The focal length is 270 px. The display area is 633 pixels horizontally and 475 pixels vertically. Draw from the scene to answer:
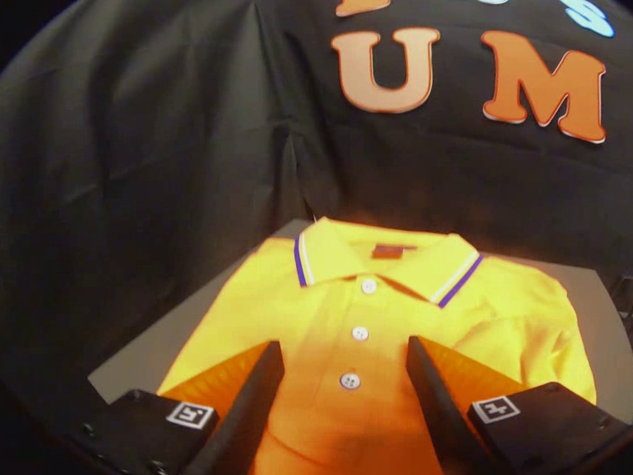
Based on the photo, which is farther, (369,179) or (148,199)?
(369,179)

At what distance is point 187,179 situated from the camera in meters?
0.619

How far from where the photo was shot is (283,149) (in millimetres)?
864

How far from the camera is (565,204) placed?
1.676 ft

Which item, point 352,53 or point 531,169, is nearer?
point 531,169

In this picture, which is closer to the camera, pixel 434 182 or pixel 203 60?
pixel 203 60

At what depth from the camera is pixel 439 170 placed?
69.7 cm

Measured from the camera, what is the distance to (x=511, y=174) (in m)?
0.577

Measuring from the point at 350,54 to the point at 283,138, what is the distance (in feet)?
1.299

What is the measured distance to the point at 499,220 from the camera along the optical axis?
0.663 metres

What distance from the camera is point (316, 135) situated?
840mm

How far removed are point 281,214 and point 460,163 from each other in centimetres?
61.1

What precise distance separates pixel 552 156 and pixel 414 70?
475mm

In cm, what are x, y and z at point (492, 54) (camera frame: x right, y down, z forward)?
(44.4, -55.6, 41.6)

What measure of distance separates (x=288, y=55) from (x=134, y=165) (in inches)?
25.57

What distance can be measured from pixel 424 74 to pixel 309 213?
68.6 centimetres

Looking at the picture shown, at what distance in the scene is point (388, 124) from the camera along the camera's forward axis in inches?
27.79

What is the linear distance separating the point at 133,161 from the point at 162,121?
0.130 metres

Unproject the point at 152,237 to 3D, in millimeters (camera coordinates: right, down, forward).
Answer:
(-406, 3, 570)

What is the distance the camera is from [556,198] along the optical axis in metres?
0.521

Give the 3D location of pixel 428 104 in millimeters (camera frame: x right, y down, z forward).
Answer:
(299, -422, 608)
